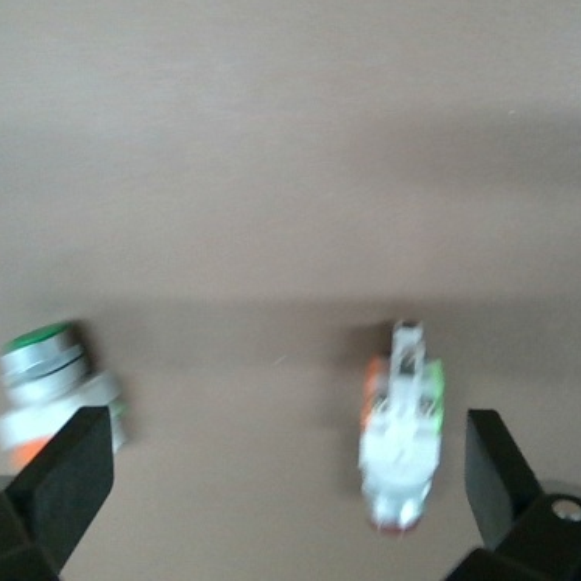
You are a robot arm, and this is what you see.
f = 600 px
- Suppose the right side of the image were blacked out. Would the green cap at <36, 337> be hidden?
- no
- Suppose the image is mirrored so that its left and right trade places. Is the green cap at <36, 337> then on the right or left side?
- right
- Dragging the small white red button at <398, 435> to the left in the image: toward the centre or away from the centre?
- toward the centre
